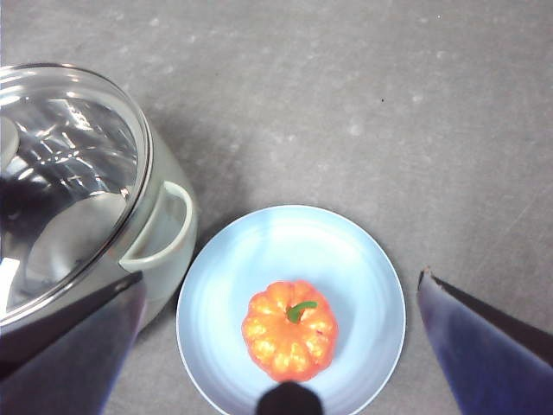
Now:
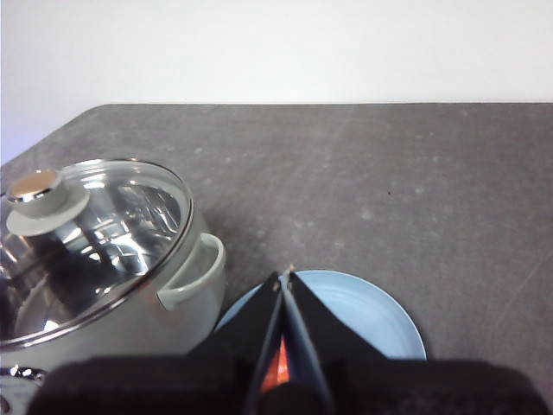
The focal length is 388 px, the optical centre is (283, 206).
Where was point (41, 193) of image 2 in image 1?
out of view
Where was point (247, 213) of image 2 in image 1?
[218, 118]
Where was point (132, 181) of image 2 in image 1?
[69, 93]
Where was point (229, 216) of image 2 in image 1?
[197, 122]
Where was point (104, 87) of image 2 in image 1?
out of view
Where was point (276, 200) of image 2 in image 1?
[252, 102]
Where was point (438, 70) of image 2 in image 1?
out of view
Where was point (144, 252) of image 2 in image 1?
[99, 174]
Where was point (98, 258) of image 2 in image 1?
[43, 181]
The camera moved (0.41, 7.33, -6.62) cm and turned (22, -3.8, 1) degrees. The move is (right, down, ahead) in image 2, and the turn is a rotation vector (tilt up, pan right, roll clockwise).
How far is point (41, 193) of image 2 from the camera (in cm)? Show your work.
In image 1: out of view, so can't triangulate
Depth by eye ≈ 32.5 cm
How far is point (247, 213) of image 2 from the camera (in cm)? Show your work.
In image 1: (218, 118)
Lens distortion: small
Corrected for the turn = (218, 118) rotated by (-22, 3.8, -1) degrees = (245, 270)
Disparity in y = 270 − 213 = 57 px
Pixels from centre = 270 − 206 = 64 px
Depth = (focal length × move down − pixels from centre × move ahead) / disparity = (388 × 7.33 − 64 × (-6.62)) / 57 = (2844.04 − (-423.68)) / 57 = 3267.72 / 57 = 57.3 cm
